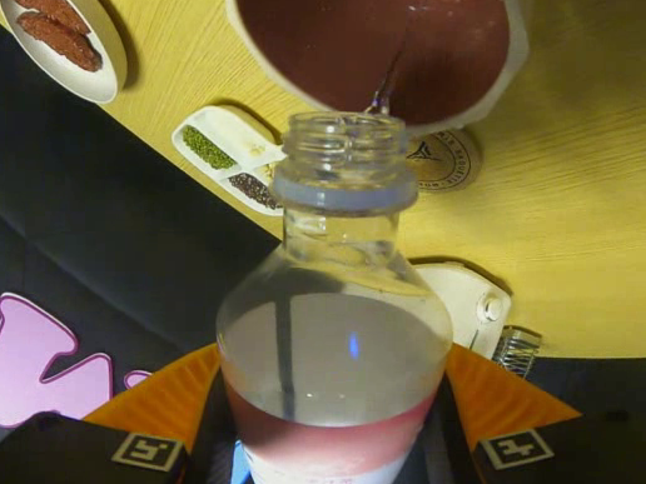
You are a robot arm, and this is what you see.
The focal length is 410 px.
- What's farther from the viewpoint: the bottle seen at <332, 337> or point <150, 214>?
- point <150, 214>
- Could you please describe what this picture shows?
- A gripper with orange fingers holds an open clear bottle, with liquid running from its mouth into a reddish-brown bowl on a yellow wood-grain table, near some small dishes and a round coaster.
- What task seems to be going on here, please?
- Pouring liquid into a bowl.
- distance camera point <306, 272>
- approximately 99 millimetres
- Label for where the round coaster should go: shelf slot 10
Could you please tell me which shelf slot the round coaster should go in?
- It should go in shelf slot 10.
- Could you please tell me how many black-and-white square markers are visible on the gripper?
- There are two square markers.
